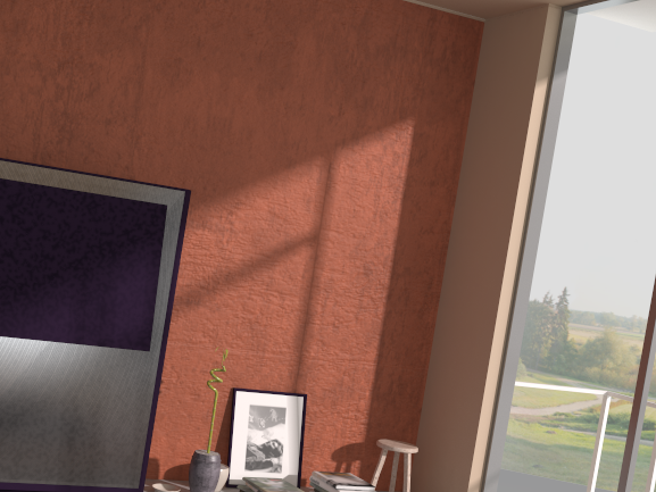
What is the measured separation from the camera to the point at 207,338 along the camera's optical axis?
5531 mm

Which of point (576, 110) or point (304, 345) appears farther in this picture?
point (576, 110)

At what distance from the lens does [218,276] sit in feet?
18.2

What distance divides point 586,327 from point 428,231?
54.8 ft

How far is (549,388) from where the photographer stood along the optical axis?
19.3 feet

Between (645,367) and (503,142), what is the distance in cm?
162

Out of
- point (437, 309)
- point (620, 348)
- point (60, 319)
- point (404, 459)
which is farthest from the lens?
point (620, 348)

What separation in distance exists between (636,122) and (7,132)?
18.9 metres

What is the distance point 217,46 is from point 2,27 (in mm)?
1138

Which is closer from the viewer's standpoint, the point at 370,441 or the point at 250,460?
the point at 250,460

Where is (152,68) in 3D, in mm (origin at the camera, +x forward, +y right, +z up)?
(5310, -920, 930)

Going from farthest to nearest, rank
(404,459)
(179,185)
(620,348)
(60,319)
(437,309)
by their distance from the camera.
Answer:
(620,348), (437,309), (404,459), (179,185), (60,319)

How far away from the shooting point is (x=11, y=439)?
15.1 feet

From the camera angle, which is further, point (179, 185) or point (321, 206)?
point (321, 206)

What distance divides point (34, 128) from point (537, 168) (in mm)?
2717

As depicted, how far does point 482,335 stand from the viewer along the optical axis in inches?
227

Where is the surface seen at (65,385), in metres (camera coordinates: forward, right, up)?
(4.72, -1.26, -0.67)

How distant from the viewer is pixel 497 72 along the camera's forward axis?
6037mm

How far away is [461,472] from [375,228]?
1482 mm

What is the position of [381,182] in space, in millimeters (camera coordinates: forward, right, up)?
(5973, 306, 367)

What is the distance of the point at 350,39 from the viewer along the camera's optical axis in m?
5.83

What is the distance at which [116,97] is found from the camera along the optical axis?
5228mm

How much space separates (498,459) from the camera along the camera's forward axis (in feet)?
18.8
